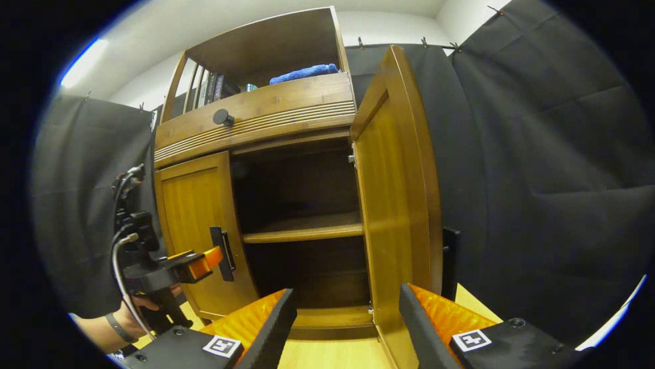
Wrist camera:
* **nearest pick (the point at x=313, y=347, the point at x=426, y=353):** The point at x=426, y=353
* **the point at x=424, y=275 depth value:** 138 millimeters
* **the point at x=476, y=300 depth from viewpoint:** 504 millimeters
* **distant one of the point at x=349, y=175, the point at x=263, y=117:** The point at x=349, y=175
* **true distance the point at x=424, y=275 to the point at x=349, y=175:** 663 millimeters
